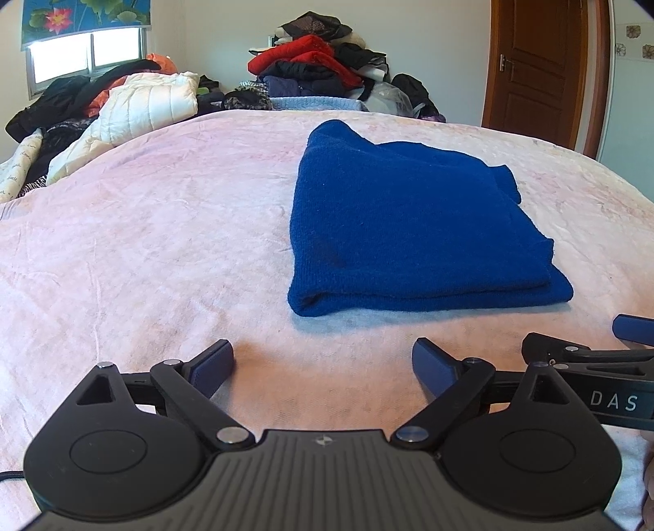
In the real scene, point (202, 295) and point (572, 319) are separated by 21.9 cm, point to point.
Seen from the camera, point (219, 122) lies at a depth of 53.4 cm.
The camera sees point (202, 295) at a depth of 15.2 cm.
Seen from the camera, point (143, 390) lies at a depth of 7.9 cm.
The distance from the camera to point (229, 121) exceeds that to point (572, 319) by 40.8 cm.
